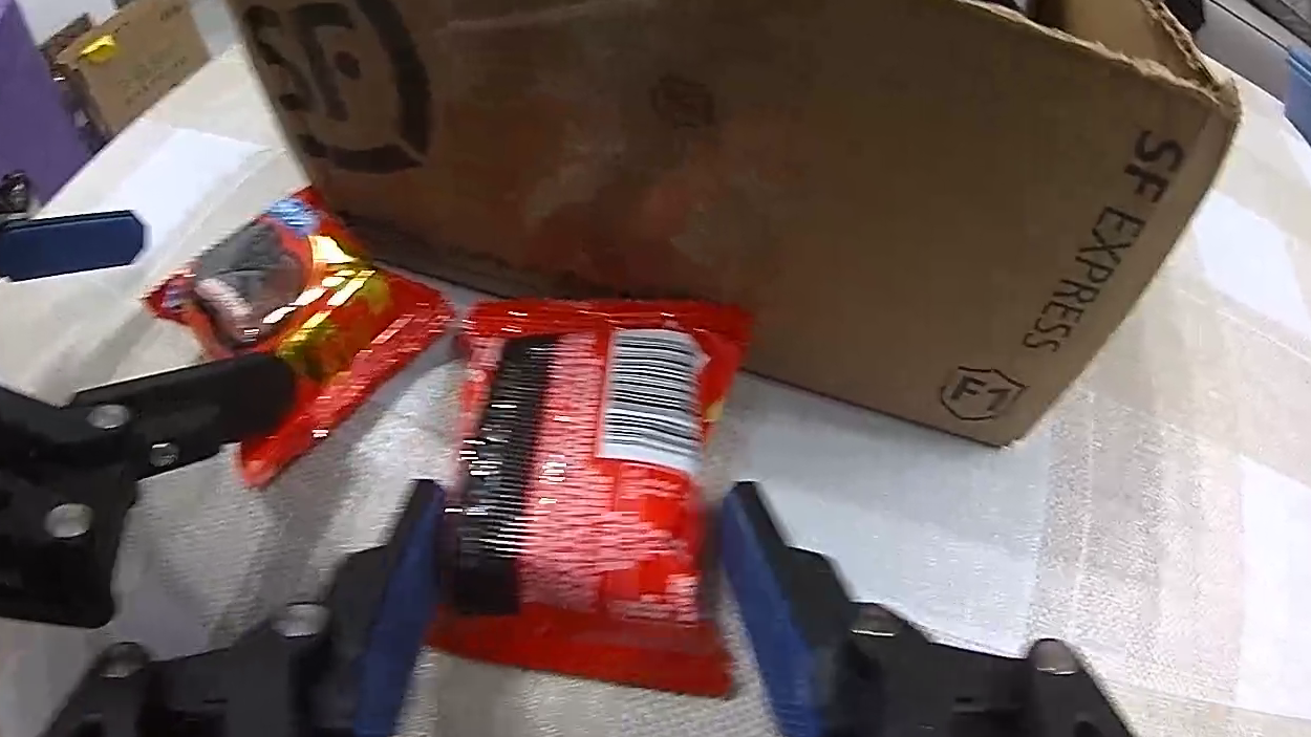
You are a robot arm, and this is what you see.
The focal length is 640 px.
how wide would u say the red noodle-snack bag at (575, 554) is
My estimate is 1.7 inches.
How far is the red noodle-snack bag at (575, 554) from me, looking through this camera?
Its depth is about 4.1 inches.
